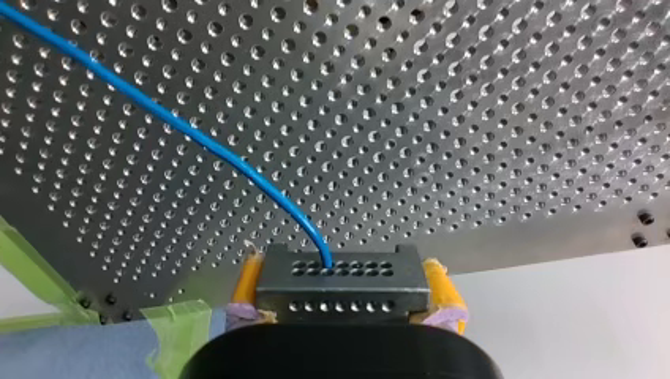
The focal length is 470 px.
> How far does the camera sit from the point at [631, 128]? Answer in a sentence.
It's about 345mm away.
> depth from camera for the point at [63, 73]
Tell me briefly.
About 310mm from the camera.
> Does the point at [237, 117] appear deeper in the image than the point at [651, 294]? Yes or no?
No.
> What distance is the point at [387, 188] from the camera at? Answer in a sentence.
It's roughly 381mm from the lens.
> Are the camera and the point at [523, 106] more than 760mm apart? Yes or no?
No.
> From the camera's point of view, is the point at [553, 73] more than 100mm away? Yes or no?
Yes.
